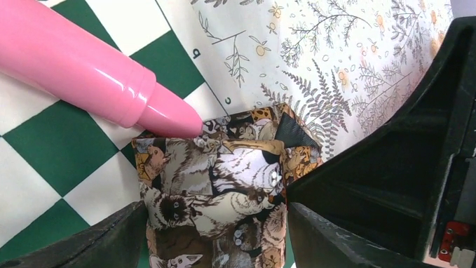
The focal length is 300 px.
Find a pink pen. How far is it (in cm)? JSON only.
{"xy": [13, 33], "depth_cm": 11.2}
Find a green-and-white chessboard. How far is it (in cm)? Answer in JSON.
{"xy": [29, 173], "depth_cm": 13.7}
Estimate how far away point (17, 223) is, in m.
0.133
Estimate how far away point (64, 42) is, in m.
0.122
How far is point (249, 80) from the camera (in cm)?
22.1
